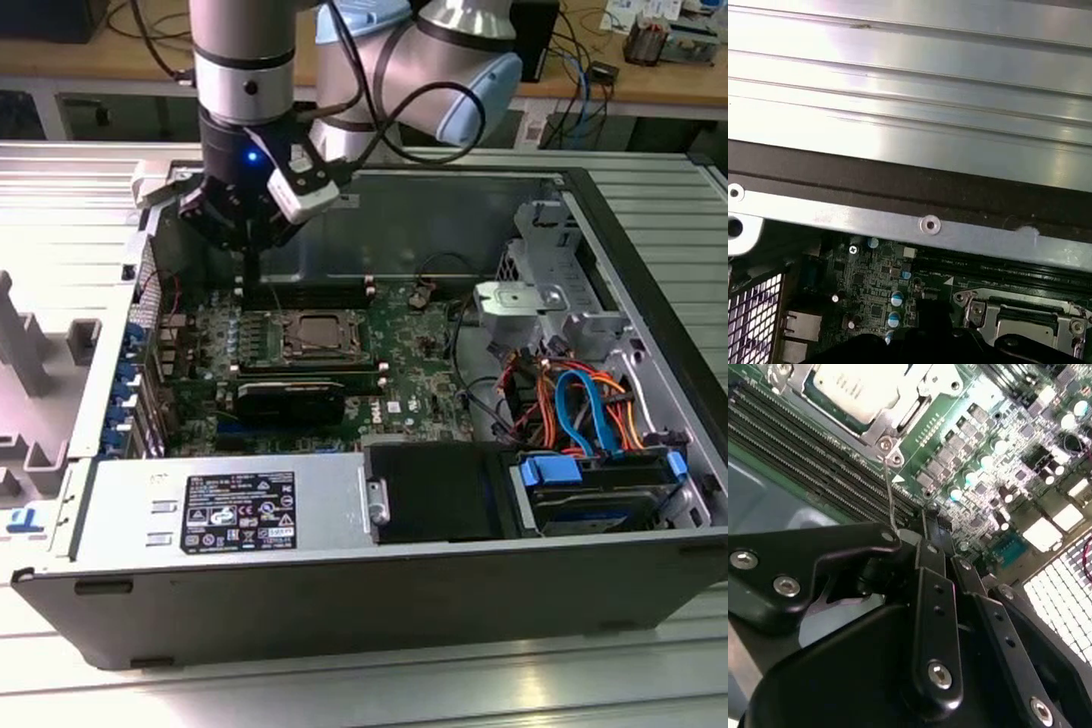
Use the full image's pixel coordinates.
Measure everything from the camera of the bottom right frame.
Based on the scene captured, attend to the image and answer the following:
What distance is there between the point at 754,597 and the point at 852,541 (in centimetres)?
4.1

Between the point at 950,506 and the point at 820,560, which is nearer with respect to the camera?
the point at 820,560

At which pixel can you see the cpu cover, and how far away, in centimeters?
[899,416], 17.7 centimeters

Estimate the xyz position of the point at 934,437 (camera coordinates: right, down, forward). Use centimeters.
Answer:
(1.6, -6.9, 18.9)

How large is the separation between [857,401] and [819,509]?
7.9 cm

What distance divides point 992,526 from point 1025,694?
16.9 centimetres

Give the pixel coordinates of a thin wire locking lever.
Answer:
(889, 489)

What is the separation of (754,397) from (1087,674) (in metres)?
0.206

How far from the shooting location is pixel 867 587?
111mm

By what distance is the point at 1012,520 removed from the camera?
21.7 cm

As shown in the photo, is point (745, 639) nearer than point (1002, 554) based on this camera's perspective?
Yes

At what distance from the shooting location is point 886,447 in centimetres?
18.7

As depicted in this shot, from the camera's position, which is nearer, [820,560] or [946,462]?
[820,560]

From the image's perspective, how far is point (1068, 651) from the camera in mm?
99

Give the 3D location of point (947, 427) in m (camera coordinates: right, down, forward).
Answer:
(0.023, -0.074, 0.186)

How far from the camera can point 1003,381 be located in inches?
6.73

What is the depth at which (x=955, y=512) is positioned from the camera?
0.718 feet

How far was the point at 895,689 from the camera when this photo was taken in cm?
6.6

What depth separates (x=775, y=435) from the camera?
0.184 m
